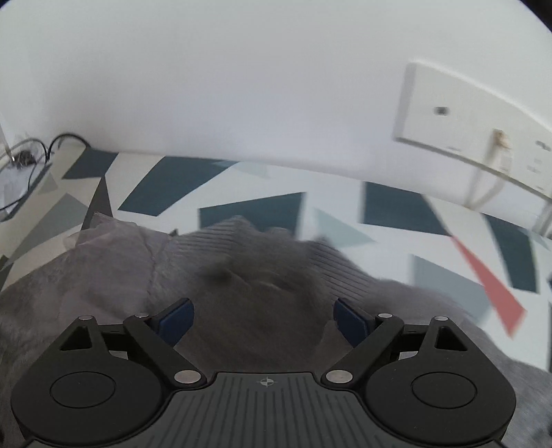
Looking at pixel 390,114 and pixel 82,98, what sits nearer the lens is pixel 390,114.
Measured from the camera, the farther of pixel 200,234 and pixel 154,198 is pixel 154,198.
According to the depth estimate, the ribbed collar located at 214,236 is 22 centimeters from the camera.
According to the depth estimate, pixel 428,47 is 17 centimeters from the camera.
